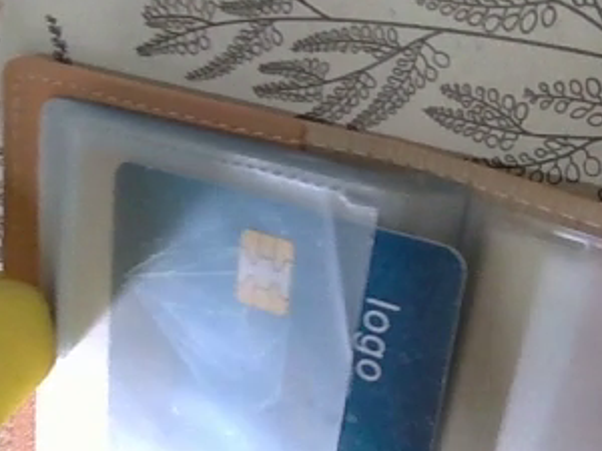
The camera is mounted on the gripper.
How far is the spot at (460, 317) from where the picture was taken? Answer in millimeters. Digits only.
105
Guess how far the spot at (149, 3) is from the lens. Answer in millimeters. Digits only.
122
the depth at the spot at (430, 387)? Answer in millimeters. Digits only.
102
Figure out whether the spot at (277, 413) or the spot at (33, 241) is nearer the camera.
spot at (277, 413)
